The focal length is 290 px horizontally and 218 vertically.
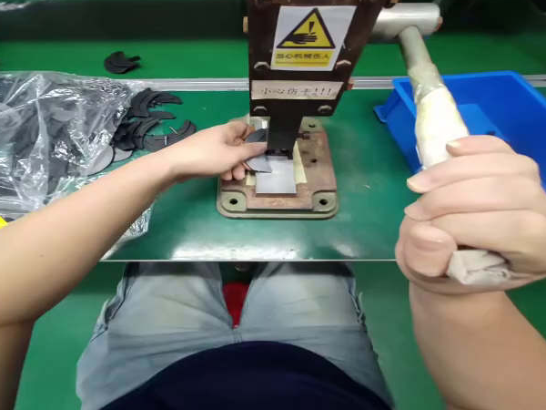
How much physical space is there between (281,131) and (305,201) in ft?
0.446

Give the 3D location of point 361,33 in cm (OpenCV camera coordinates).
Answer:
(5.6, -14.4, 16.9)

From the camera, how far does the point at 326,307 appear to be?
0.530 m

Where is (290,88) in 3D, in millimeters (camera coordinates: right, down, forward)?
(14, -126, 222)

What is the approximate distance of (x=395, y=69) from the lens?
92.5cm

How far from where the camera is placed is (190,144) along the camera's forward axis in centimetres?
29.6

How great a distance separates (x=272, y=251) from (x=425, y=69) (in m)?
0.310

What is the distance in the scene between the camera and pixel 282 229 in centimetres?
41.3

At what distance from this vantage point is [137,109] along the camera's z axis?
47.3 centimetres

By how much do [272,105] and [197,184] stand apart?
0.229 m

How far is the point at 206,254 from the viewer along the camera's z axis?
1.272 feet

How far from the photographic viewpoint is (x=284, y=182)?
37.6cm

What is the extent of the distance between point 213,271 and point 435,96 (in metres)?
0.541

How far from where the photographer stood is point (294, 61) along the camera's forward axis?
189 millimetres

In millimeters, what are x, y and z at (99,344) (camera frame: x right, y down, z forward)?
(-254, 267, 449)

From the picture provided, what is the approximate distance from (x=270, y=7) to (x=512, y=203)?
0.183 meters

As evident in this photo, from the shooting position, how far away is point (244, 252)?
15.56 inches
